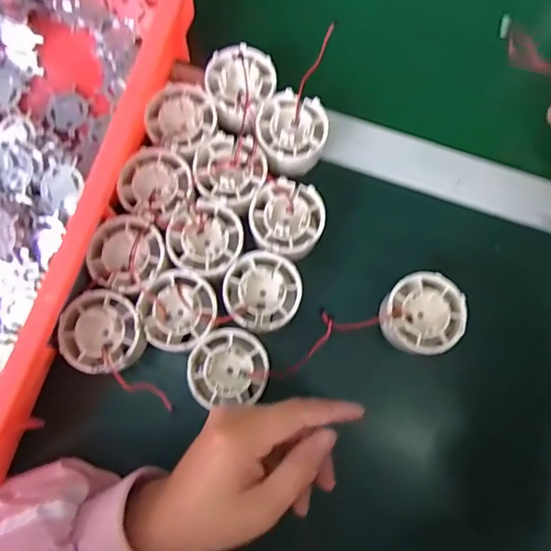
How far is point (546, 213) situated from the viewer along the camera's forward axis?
1.257ft

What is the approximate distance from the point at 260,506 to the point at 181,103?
277 millimetres

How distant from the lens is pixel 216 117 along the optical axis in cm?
35.8

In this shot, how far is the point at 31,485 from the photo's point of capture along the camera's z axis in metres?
0.315

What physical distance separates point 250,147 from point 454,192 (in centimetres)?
16.9

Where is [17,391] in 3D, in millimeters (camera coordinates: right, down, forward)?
(-147, 66, 278)

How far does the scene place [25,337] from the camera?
274mm

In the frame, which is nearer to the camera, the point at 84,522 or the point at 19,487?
the point at 84,522

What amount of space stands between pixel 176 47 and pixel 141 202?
0.123 m

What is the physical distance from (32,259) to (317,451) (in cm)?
23.7

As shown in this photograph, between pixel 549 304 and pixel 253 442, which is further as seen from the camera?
pixel 549 304

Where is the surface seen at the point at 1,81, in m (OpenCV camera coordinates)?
(-0.218, -0.154, 0.387)

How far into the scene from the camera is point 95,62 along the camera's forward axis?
39.2 centimetres

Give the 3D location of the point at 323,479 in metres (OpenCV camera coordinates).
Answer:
(0.028, 0.121, 0.288)

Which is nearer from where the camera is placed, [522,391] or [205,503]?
[205,503]

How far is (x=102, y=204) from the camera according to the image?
0.301 metres

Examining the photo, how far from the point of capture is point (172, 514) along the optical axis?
0.860 feet

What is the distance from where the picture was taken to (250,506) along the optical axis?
0.252m

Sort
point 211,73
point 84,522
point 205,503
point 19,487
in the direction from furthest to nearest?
point 211,73
point 19,487
point 84,522
point 205,503

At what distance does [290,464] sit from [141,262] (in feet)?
0.536

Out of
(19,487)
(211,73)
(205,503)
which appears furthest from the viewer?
(211,73)

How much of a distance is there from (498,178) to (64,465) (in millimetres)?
386

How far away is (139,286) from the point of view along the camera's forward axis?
1.076 feet
